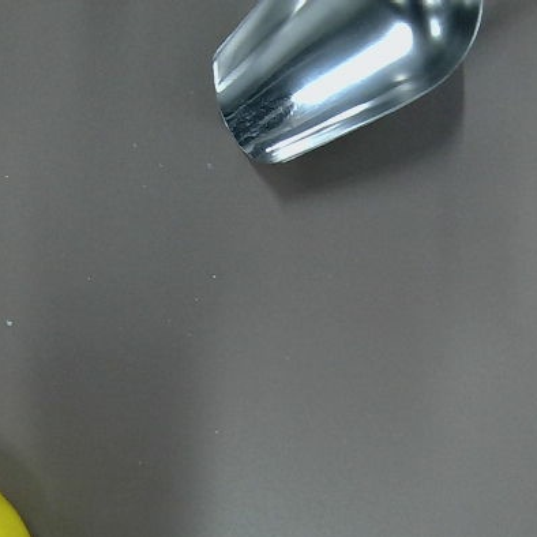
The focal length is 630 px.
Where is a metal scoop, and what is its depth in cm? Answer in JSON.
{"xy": [344, 74], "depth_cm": 32.8}
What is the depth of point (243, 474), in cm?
34.8
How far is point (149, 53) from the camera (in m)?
0.354
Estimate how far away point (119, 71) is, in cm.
35.4
